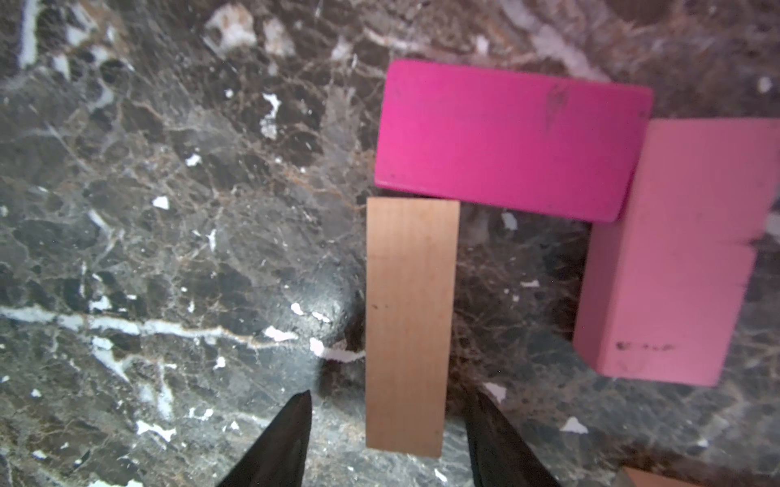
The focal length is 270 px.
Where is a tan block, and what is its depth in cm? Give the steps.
Pixel: (407, 321)
Opposite edges: (396, 451), (414, 197)
Apparent size = sqrt((414 - 396)^2 + (451 - 197)^2) = 255 px
Real size ≈ 7.4 cm
Depth = focal length * real size / apparent size = 270 * 7.4 / 255 = 7.8 cm
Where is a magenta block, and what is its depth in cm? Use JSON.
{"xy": [506, 139], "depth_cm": 6.6}
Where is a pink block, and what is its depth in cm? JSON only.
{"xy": [675, 253], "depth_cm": 6.5}
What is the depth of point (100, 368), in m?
0.117
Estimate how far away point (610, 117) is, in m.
0.062
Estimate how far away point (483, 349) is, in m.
0.092
